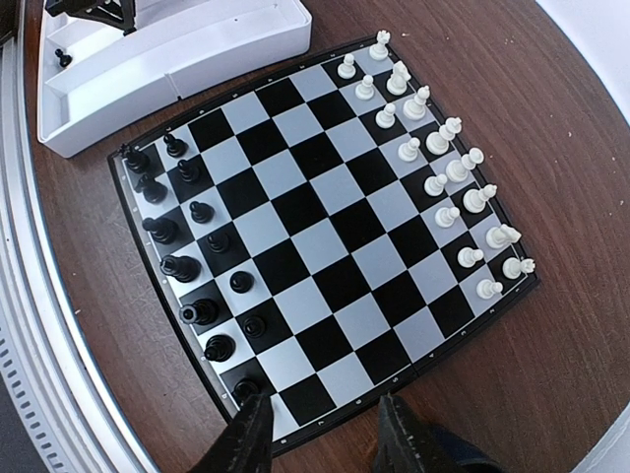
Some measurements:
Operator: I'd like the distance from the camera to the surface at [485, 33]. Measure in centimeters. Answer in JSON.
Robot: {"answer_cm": 32.1}
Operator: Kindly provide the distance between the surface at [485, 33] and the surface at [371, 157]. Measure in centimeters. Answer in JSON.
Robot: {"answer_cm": 25.1}
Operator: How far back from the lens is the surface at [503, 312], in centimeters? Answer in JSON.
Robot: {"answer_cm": 24.2}
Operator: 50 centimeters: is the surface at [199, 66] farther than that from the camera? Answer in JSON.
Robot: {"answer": false}
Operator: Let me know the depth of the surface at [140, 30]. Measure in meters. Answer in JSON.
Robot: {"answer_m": 0.285}
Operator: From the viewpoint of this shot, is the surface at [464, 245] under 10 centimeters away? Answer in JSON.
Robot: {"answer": false}
